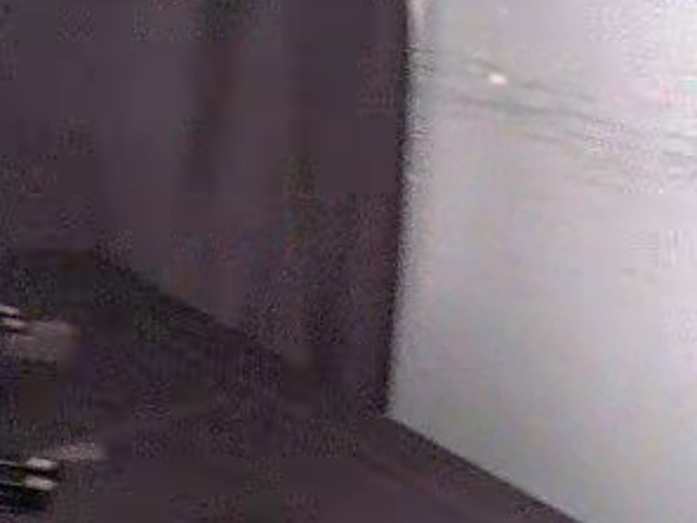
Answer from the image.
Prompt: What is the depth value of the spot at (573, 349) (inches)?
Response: The estimated depth of the spot at (573, 349) from the camera is 34.3in.

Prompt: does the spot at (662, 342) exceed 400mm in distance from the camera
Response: yes

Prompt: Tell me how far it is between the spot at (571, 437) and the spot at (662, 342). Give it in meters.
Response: A straight line from the spot at (571, 437) to the spot at (662, 342) would be 0.142m long.

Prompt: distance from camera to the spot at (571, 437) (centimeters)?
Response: Measured from the camera, the spot at (571, 437) is 89.3cm away.

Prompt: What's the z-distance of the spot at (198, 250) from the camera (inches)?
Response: From the lens, the spot at (198, 250) is about 37.4in away.

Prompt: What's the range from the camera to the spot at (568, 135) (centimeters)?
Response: In camera coordinates, the spot at (568, 135) has a depth of 83.3cm.

